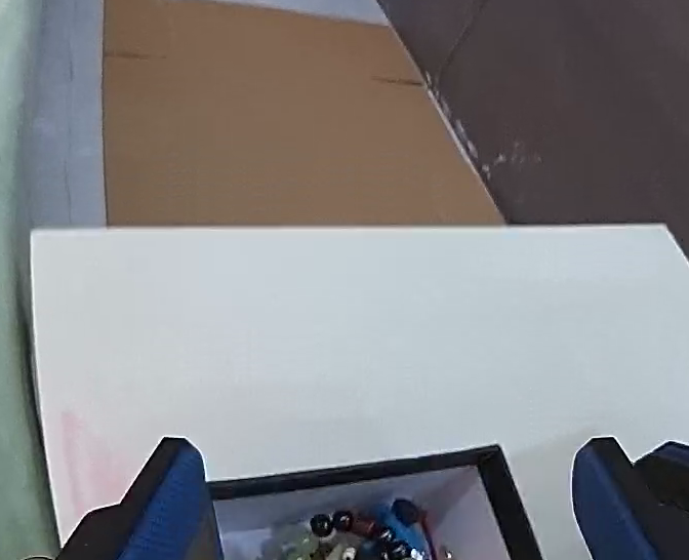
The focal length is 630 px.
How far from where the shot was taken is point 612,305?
373mm

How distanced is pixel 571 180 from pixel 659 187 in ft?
0.587

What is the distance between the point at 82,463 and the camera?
20.7 centimetres

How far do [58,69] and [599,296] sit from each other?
0.960 meters

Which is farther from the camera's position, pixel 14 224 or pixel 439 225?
pixel 439 225

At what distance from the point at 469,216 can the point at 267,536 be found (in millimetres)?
955

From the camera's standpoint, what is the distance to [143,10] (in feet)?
3.771

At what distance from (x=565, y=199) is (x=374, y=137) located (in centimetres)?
36.9

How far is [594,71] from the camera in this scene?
36.57 inches

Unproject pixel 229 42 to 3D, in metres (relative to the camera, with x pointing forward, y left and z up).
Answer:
(1.183, 0.234, 0.471)

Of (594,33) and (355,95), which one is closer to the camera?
(594,33)

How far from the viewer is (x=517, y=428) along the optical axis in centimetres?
29.1

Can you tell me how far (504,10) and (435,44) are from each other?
0.230m

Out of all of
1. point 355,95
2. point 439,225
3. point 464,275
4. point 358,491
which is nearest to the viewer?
point 358,491

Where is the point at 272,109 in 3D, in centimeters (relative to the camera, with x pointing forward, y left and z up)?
(109.7, 13.1, 30.4)

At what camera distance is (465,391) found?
11.54 inches

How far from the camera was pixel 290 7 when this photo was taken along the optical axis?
53.12 inches

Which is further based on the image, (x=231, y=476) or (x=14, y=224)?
(x=14, y=224)

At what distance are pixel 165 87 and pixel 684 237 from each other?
0.870 m

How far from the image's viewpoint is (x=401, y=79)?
4.306 ft

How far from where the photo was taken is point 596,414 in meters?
0.314

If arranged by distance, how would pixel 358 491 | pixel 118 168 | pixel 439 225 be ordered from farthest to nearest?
pixel 439 225 → pixel 118 168 → pixel 358 491

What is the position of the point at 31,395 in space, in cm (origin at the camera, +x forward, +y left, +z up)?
(22.5, 12.4, -4.5)
